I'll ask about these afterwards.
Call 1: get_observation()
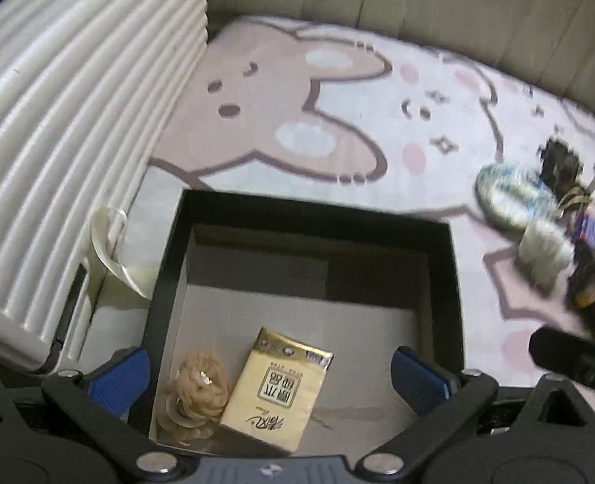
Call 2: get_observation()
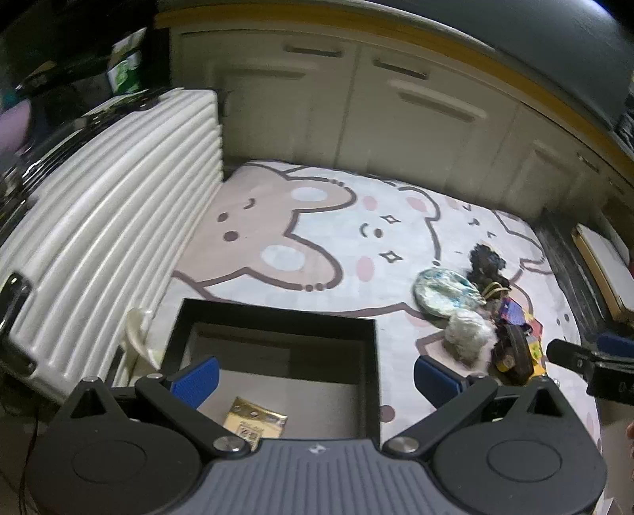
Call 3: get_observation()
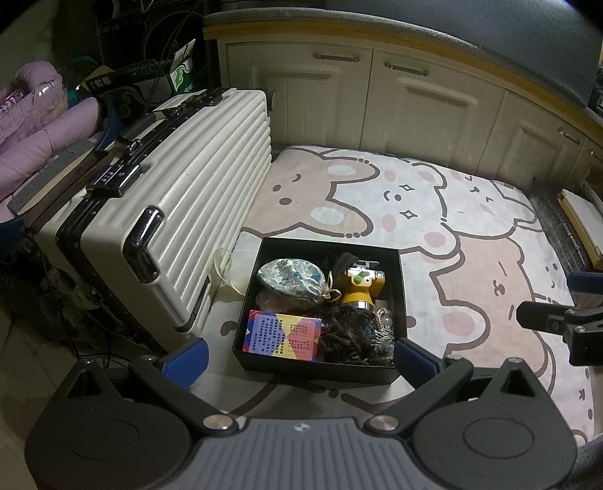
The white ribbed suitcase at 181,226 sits 31 cm from the camera.
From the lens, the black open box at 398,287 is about 36 cm away.
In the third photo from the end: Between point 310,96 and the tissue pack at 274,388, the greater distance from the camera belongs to point 310,96.
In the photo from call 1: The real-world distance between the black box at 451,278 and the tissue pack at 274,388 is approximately 14 cm.
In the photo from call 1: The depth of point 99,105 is 25 cm.
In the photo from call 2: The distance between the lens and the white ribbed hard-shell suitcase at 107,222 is 22 cm.
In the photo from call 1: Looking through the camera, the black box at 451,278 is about 25 cm away.
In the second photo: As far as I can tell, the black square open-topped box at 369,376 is 28 cm from the camera.
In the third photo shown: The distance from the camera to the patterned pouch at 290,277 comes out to 36 cm.
